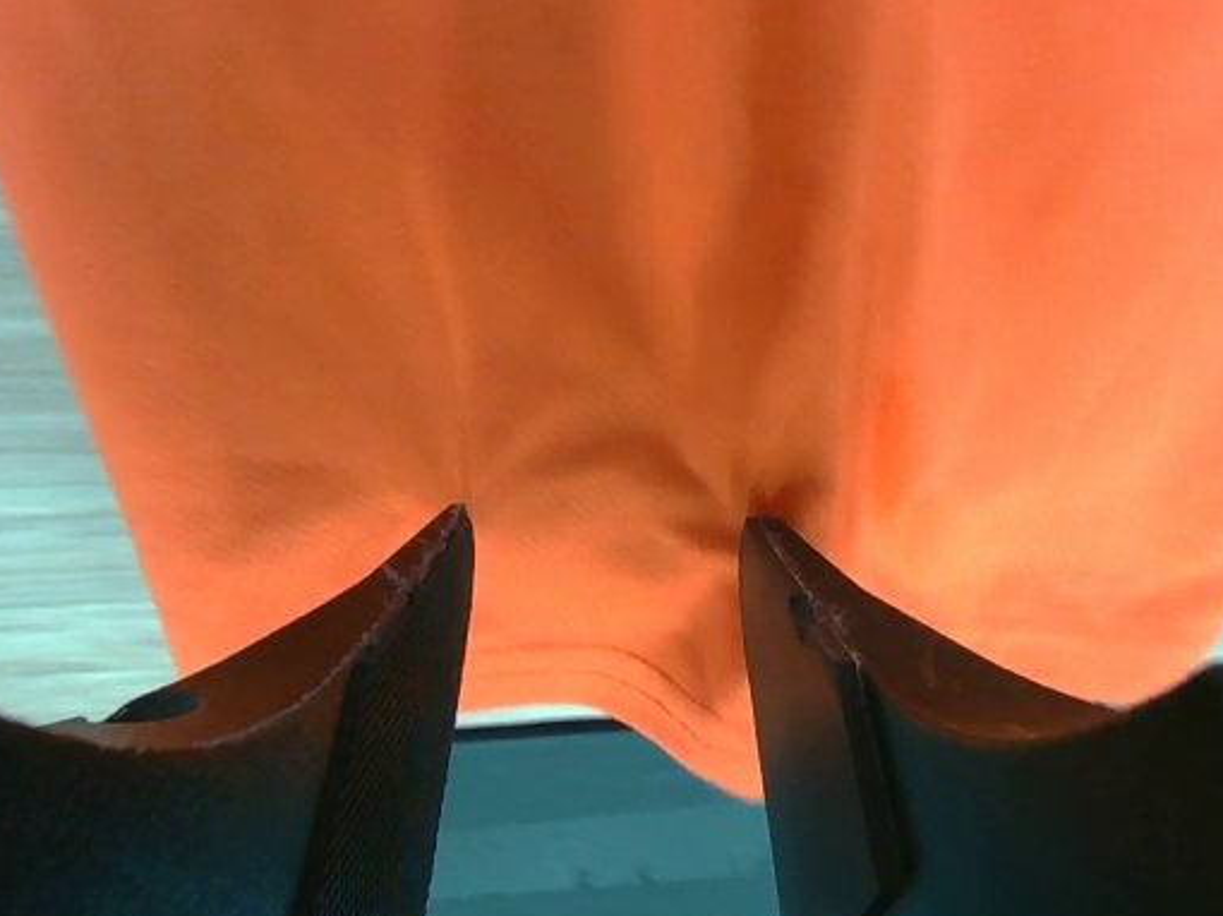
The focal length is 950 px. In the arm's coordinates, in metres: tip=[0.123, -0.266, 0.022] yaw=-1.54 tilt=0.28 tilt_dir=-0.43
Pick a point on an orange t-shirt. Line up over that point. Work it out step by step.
Orange t-shirt: pixel (922, 200)
Where the gripper would land: (608, 518)
Gap right in the picture: about 0.045 m
Gap up in the picture: about 0.051 m
Picture right, in the arm's axes = (cos(yaw), sin(yaw)) = (cos(-1.54), sin(-1.54)) = (0.031, -1.000)
Picture up, in the arm's axes = (-sin(yaw), cos(yaw)) = (1.000, 0.031)
Move = gap right * picture right + gap up * picture up = 0.045 * (0.031, -1.000) + 0.051 * (1.000, 0.031) = (0.052, -0.043) m
New position = tip + move = (0.123, -0.266) + (0.052, -0.043) = (0.175, -0.309) m
Distance to move = sqrt(0.052^2 + (-0.043)^2) = 0.067 m
Lined up already (within 0.02 m)? 0.067 >= 0.02, so no
